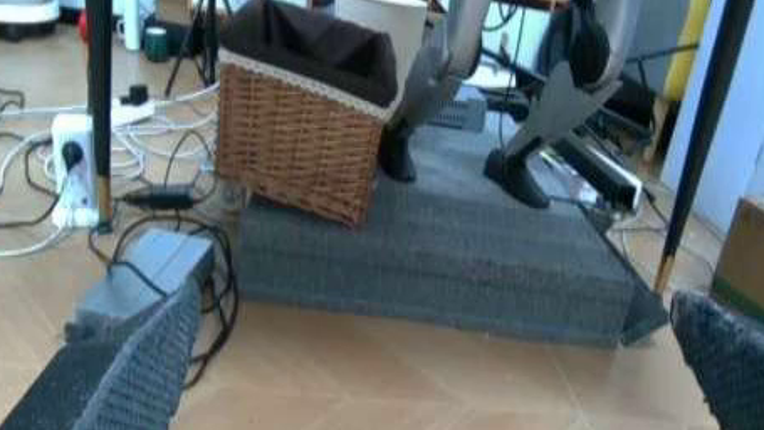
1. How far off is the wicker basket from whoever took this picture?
It's about 98.7 cm away.
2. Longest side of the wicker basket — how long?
28.9 cm, roughly.
